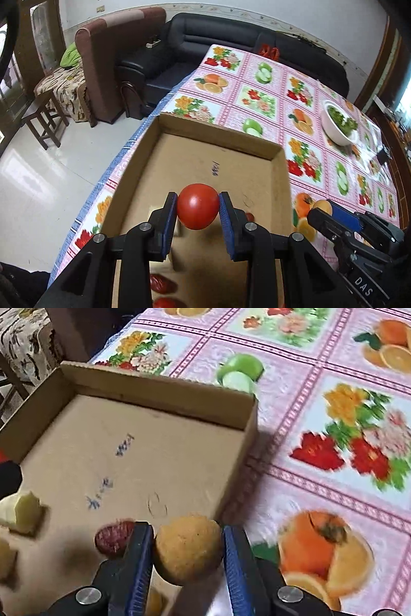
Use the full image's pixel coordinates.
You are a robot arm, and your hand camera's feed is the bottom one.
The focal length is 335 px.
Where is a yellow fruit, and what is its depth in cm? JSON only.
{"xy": [188, 548], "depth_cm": 10.7}
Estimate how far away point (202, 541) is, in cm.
10.9
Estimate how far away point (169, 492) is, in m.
0.24
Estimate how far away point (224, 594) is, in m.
0.19
